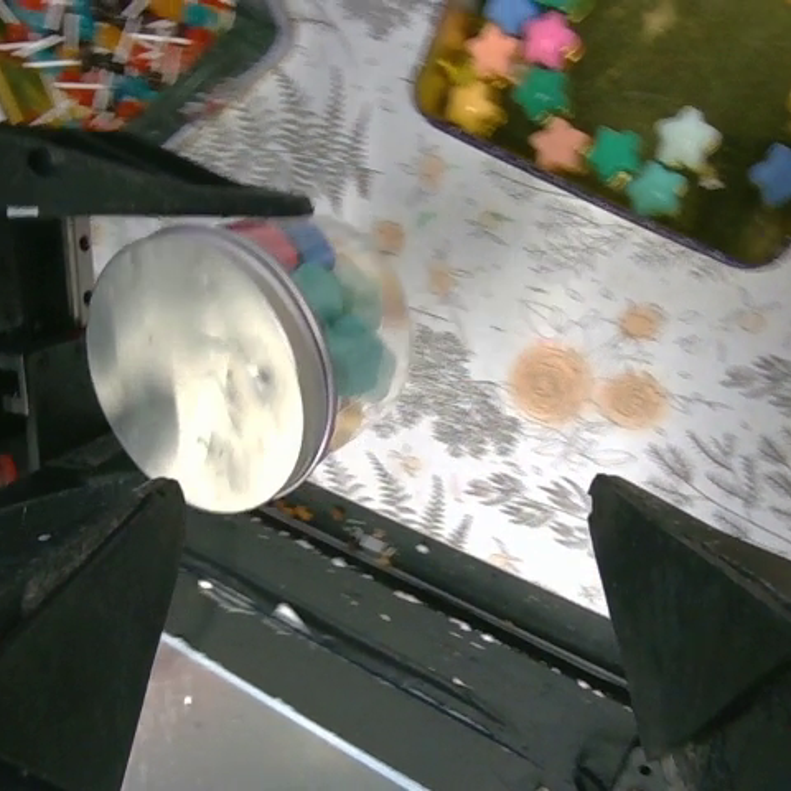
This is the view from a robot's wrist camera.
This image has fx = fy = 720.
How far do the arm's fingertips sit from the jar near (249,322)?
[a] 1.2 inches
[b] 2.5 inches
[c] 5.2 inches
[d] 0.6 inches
[b]
